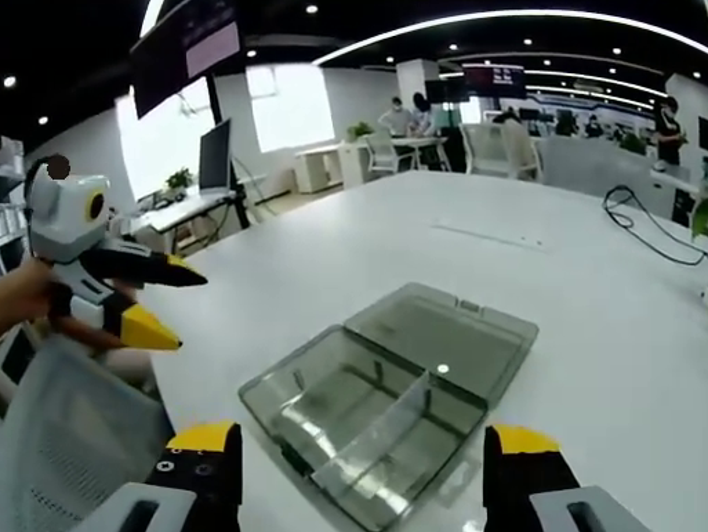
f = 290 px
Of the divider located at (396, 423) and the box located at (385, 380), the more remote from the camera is the box.
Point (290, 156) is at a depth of 196 inches.
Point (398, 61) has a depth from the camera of 195 inches.
